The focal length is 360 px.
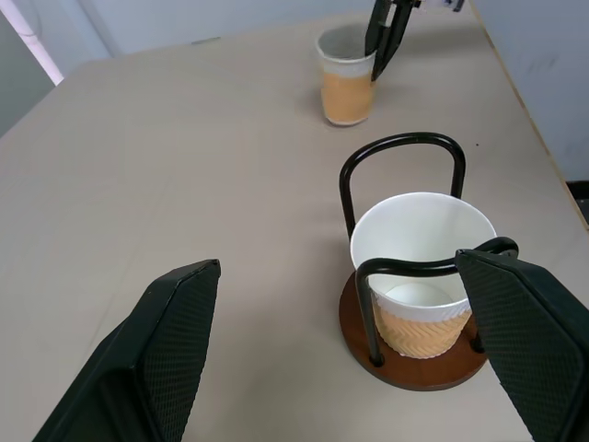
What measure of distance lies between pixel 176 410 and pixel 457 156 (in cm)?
18.1

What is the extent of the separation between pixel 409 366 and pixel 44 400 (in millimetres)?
258

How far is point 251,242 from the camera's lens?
1.017 feet

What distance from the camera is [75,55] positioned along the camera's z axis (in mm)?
815

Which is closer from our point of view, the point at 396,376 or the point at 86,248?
the point at 396,376

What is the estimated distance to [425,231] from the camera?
0.218 m

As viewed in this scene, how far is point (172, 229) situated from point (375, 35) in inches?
10.52

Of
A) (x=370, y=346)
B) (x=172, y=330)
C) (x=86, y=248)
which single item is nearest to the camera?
(x=172, y=330)

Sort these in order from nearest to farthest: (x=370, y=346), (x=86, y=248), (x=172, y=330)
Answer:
(x=172, y=330)
(x=370, y=346)
(x=86, y=248)

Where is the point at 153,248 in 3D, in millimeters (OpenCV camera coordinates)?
(-130, 23, 333)

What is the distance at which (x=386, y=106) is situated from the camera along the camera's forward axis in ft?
1.278

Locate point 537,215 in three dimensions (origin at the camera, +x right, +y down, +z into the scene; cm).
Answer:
(18.7, -0.5, 27.7)

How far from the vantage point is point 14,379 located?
27.5 centimetres

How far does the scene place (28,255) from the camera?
1.188 ft

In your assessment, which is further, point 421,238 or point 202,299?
point 421,238

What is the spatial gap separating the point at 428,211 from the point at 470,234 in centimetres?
2.7

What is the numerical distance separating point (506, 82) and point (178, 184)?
0.366m

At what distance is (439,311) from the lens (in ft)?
0.544

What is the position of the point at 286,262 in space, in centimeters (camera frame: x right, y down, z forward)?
(-0.6, 3.2, 28.9)

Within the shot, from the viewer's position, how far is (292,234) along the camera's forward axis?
1.003 ft

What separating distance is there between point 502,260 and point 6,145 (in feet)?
2.193

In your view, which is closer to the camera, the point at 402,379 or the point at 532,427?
the point at 532,427

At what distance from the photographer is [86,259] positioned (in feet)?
1.121
